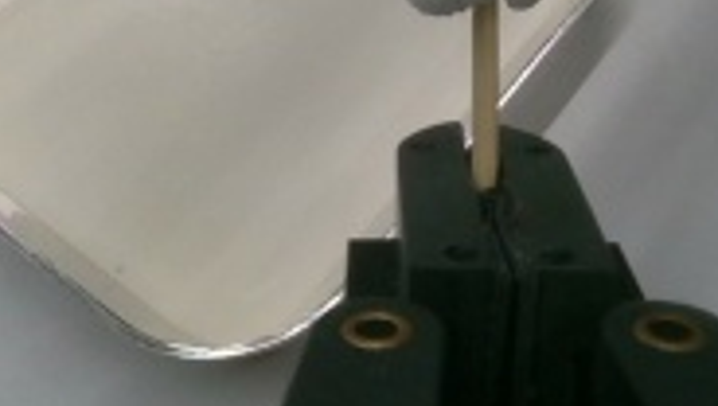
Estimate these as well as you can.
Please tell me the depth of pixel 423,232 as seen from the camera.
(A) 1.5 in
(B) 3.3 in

B

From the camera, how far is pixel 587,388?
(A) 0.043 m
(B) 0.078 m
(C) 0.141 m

B

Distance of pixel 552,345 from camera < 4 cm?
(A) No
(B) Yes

A

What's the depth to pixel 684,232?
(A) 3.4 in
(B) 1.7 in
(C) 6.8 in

C

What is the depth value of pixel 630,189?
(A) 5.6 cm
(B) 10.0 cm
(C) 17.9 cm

C

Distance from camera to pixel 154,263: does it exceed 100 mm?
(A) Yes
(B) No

A

